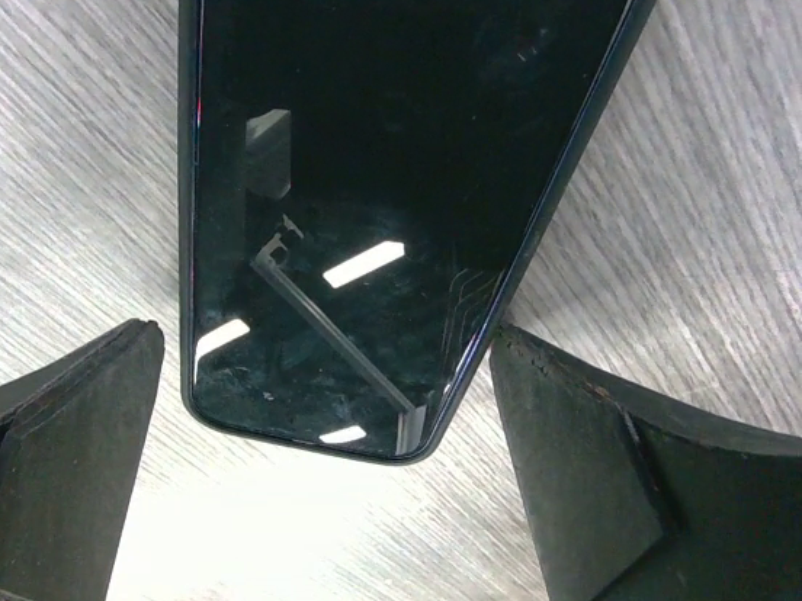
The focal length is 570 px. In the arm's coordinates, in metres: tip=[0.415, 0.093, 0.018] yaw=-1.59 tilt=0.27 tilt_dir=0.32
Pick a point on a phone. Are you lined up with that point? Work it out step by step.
Phone: pixel (400, 74)
Where the gripper would land: (325, 332)
Gap right in the picture ≈ 0.015 m
Gap up in the picture ≈ 0.071 m
Picture right, in the arm's axes = (cos(yaw), sin(yaw)) = (cos(-1.59), sin(-1.59)) = (-0.019, -1.000)
Picture up, in the arm's axes = (-sin(yaw), cos(yaw)) = (1.000, -0.019)
Move = gap right × picture right + gap up × picture up = 0.015 × (-0.019, -1.000) + 0.071 × (1.000, -0.019) = (0.071, -0.016) m
Target = tip + move = (0.415, 0.093) + (0.071, -0.016) = (0.486, 0.077) m
Length of the move = √(0.071² + (-0.016)²) = 0.073 m
Lined up (within 0.02 m)? 0.073 ≥ 0.02, so no
